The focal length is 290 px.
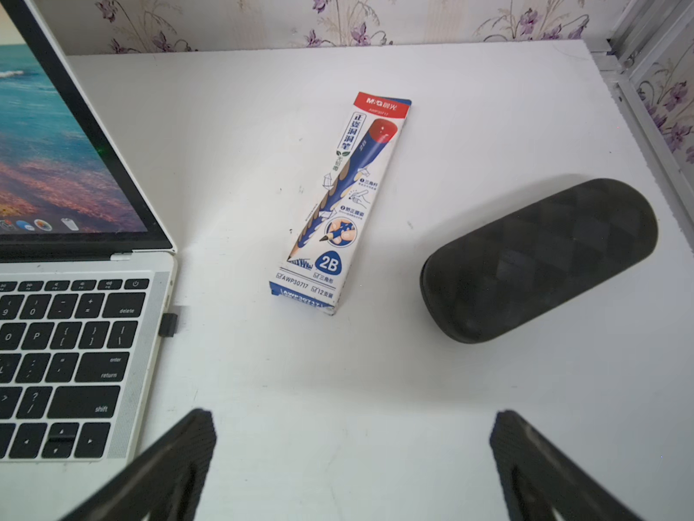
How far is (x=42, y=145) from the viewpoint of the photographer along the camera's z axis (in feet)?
0.510

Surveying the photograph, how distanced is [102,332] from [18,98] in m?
0.126

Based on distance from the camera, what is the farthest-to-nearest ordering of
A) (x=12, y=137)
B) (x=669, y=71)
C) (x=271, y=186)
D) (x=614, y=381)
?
(x=669, y=71) > (x=271, y=186) > (x=614, y=381) > (x=12, y=137)

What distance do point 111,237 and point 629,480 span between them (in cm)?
34.4

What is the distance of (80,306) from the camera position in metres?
0.196

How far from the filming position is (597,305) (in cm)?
19.5

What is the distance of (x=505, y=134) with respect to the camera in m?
0.254

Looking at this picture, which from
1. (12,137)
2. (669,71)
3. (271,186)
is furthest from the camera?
(669,71)

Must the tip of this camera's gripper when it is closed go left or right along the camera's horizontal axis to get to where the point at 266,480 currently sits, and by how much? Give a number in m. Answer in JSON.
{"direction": "left", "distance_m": 0.046}

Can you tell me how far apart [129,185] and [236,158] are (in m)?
0.095

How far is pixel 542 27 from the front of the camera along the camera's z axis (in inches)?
12.92

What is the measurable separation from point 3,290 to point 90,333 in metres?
0.077

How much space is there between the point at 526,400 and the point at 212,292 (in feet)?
0.697

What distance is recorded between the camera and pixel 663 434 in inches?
6.58

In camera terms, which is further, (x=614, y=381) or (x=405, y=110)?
(x=405, y=110)

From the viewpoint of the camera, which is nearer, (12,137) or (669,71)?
(12,137)

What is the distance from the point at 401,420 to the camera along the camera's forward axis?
0.567ft

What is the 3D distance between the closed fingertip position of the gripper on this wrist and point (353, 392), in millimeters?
88

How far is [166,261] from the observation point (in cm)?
20.6

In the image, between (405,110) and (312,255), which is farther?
(405,110)

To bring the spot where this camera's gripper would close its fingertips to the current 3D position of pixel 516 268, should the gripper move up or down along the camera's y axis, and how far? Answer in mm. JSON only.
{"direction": "up", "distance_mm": 46}

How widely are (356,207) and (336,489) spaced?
0.162 m

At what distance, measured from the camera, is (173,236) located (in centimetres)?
22.3

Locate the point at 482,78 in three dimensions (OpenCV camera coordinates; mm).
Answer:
(131, -165, 282)

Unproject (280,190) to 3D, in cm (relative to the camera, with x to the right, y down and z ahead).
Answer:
(-5.4, -5.3, 23.8)

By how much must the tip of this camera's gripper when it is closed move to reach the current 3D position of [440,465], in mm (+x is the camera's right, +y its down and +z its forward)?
(52, 57, 69)

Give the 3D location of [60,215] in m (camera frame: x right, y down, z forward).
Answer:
(-0.187, -0.027, 0.189)
